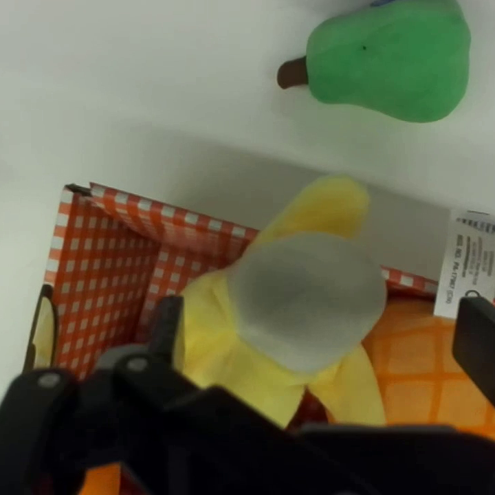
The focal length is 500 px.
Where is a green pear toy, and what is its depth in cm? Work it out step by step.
Location: (384, 64)
Edge pixels: (291, 61), (468, 61)
Span in pixels = 468 - 291 = 177 px
Real span ≈ 9.2 cm
Distance from the camera = focal length * real span / span in pixels = 500 * 9.2 / 177 = 26.0 cm
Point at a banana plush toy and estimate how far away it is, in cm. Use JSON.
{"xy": [283, 311], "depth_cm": 17.0}
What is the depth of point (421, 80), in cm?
25.0
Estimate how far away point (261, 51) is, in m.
0.296
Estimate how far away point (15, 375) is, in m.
0.337
